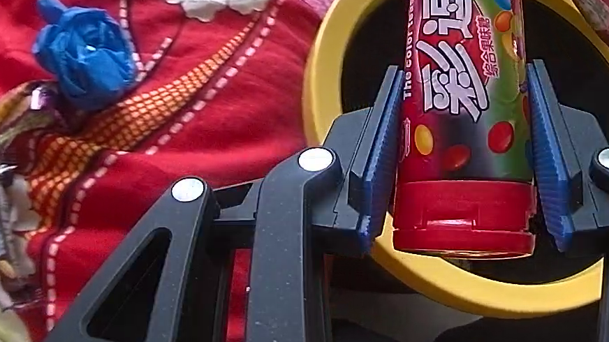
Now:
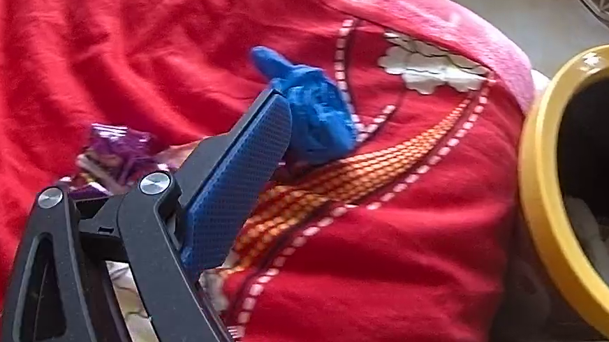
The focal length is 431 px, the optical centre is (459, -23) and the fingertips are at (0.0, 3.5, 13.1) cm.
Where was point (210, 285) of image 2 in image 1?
[17, 249]
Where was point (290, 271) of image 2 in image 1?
[80, 228]
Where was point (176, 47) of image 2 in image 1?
out of view
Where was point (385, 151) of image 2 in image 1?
[161, 89]
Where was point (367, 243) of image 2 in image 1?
[140, 191]
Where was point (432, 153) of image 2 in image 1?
[208, 86]
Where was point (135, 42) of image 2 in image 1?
out of view
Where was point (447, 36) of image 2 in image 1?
out of view
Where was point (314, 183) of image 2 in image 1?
[95, 132]
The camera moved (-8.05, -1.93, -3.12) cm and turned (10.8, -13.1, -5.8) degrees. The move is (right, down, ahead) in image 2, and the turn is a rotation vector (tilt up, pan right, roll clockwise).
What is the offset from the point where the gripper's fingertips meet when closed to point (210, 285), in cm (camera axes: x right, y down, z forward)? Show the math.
Match in image 1: (17, 249)
Lens distortion: too large to triangulate
Estimated depth ≈ 13.5 cm
Right of the camera ≈ -11.6 cm
Down from the camera ≈ 14.3 cm
Offset = (right, down, depth) - fingertips = (-11.6, 14.3, 13.5) - (0.0, 3.5, 13.1) = (-11.6, 10.8, 0.4) cm
Would closing now pinch that exact spot? no
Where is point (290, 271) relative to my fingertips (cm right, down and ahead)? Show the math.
Match in image 1: (80, 228)
Lens distortion: too large to triangulate
Estimated depth ≈ 16.3 cm
Right of the camera ≈ -8.4 cm
Down from the camera ≈ 14.5 cm
Offset = (right, down, depth) - fingertips = (-8.4, 14.5, 16.3) - (0.0, 3.5, 13.1) = (-8.4, 11.0, 3.2) cm
Would closing now pinch that exact spot? no
